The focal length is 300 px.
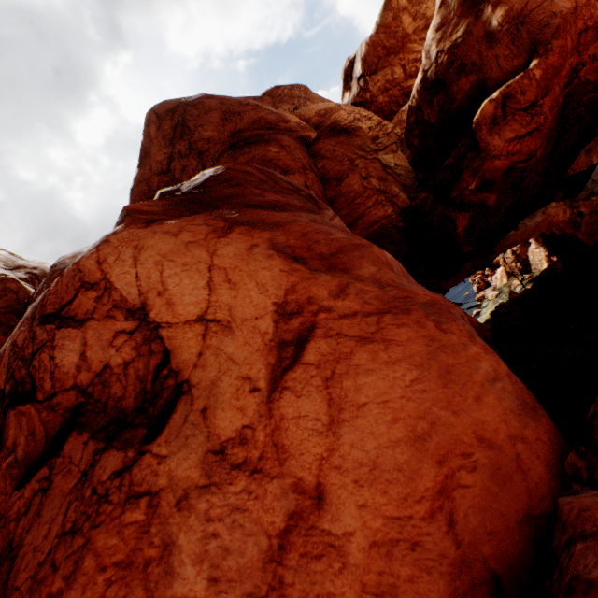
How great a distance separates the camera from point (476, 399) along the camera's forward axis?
6934 mm

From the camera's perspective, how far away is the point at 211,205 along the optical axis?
11289 millimetres

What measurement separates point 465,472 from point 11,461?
10.8 m

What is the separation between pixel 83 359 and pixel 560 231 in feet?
78.8

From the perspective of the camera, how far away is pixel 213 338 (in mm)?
7492

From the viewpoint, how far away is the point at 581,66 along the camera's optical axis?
15.3 metres

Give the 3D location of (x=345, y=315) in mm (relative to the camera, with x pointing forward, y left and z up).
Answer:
(7746, -1198, -424)

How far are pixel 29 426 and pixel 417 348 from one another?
10.1 m

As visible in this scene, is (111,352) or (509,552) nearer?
(509,552)

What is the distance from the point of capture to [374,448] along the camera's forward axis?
5.92m

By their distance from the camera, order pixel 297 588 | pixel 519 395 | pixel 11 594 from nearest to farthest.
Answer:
pixel 297 588 < pixel 11 594 < pixel 519 395

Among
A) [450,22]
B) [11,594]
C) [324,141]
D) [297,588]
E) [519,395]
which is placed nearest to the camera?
[297,588]

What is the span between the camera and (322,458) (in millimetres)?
5703

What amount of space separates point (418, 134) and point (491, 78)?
5831mm

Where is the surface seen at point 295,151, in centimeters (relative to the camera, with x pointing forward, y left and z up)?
(2148, 23, 1057)

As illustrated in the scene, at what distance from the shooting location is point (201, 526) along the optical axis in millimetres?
5113

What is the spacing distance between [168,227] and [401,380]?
25.7 feet

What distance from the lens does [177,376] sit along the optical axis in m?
7.29

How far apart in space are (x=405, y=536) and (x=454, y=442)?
83.6 inches

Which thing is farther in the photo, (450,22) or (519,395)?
(450,22)

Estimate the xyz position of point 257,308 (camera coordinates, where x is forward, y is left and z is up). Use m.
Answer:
(7.70, 1.07, -0.25)

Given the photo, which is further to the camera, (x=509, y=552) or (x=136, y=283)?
(x=136, y=283)

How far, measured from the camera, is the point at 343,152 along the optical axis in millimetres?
22781
